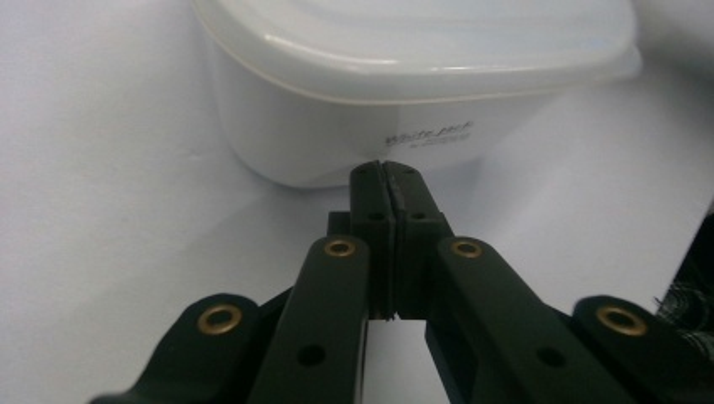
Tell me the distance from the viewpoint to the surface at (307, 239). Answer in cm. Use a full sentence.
As far as I can tell, the surface at (307, 239) is 11.7 centimeters from the camera.
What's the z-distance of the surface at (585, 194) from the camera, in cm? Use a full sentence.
In this image, the depth of the surface at (585, 194) is roughly 16.0 centimeters.
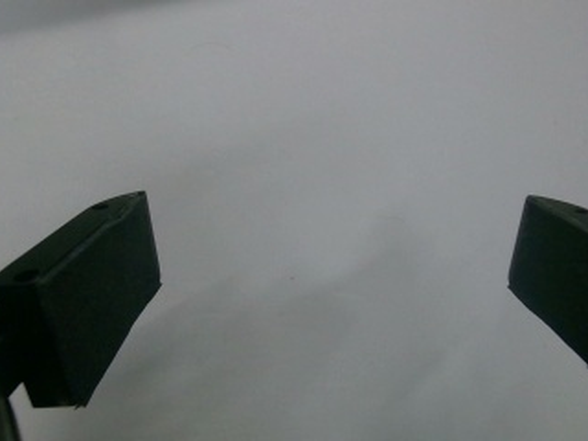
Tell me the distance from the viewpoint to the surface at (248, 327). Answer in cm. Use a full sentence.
As far as I can tell, the surface at (248, 327) is 12.0 centimeters from the camera.
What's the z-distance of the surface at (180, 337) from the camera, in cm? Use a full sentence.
In this image, the depth of the surface at (180, 337) is roughly 11.6 centimeters.
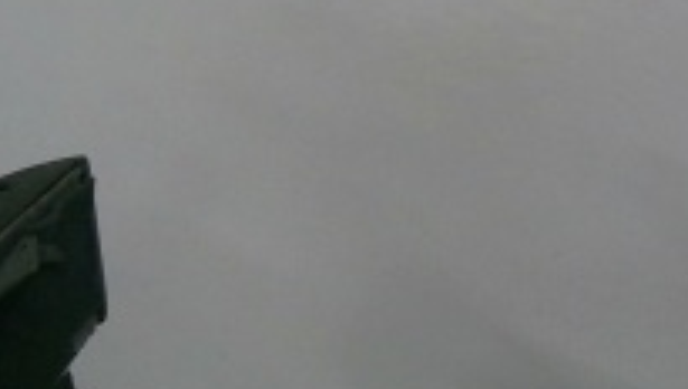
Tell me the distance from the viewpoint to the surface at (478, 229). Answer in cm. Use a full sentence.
As far as I can tell, the surface at (478, 229) is 15.2 centimeters from the camera.
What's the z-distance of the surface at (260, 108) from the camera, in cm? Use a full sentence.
In this image, the depth of the surface at (260, 108) is roughly 17.3 centimeters.
